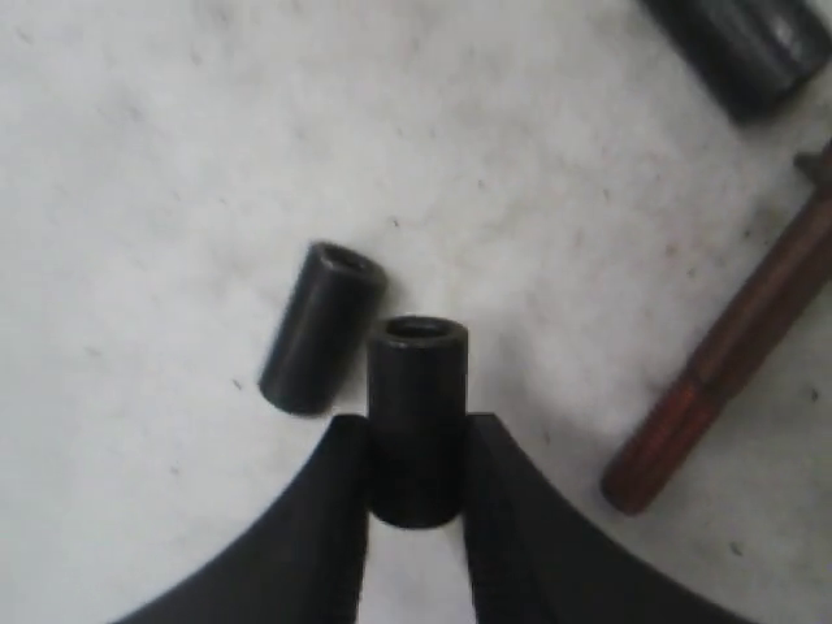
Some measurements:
How wide is the short black sleeve near <416, 416> where the fingers would close on it, in millimetres?

17

What's the distance from my viewpoint to the short black sleeve near <416, 416>, in millimetres?

107

What is the maximum extent of the short black sleeve near <416, 416>, in millimetres?

37

